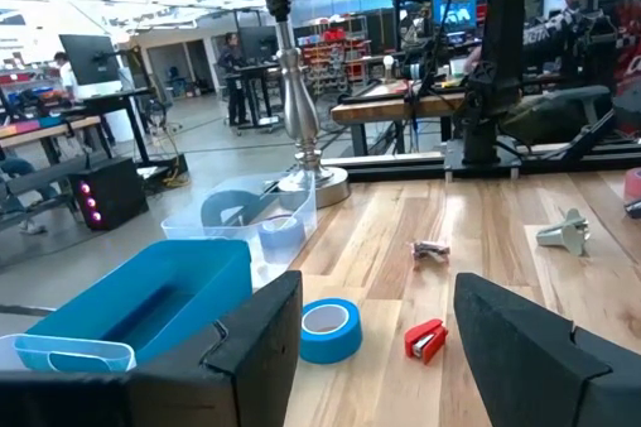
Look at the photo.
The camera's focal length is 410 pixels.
Trimming one side off the image so that the red stapler at pixel x=425, y=337 stays in, which side goes, the right or left?
=> left
Suppose a hand presses on the camera-view left side of the red stapler at pixel x=425, y=337 and shoves it sideways; will the red stapler at pixel x=425, y=337 go toward the gripper or away from the gripper?
=> away from the gripper
